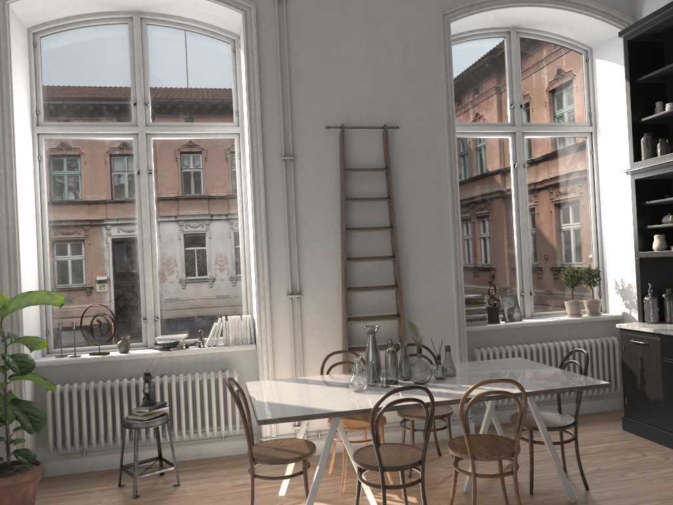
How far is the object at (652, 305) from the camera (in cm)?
513.2
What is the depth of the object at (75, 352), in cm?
483.4
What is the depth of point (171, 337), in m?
5.03
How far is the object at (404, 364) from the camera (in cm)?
405.7
